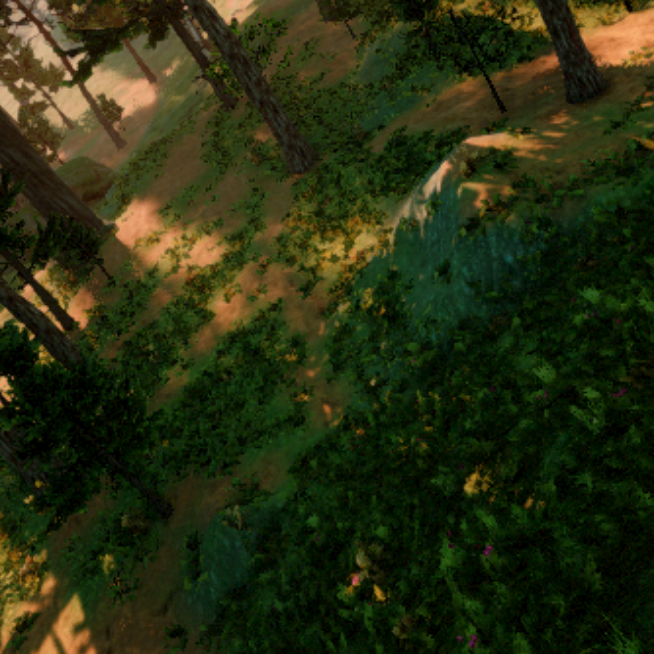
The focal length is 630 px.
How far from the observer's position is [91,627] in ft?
48.4

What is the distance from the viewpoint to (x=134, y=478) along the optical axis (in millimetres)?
15020

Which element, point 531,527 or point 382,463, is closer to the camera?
point 531,527

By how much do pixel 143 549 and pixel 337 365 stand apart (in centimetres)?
623

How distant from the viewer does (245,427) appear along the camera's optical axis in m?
16.3

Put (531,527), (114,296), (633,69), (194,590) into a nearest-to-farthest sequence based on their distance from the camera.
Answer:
(531,527) → (194,590) → (633,69) → (114,296)

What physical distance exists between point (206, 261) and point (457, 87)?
1116 cm

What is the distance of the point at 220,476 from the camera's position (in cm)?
1560

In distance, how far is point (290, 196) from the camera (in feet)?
77.6

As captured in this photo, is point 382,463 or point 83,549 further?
point 83,549

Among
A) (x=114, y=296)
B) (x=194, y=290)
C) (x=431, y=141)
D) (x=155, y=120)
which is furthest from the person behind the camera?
(x=155, y=120)

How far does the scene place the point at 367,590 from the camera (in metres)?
10.6

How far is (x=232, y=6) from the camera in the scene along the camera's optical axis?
177ft

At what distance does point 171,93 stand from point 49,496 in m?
40.0

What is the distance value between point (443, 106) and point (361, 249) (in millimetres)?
5951

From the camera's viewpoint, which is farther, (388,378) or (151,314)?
(151,314)

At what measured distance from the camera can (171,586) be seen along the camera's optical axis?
47.8 feet

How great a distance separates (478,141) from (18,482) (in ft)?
53.8

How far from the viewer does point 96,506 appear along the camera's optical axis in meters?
17.3

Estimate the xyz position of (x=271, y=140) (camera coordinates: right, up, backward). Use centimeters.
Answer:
(-260, 868, -2767)

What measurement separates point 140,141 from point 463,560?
42.0 metres

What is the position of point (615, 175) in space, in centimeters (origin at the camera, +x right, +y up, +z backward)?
(550, 300, -1224)

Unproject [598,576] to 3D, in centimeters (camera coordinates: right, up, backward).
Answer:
(177, -159, -476)
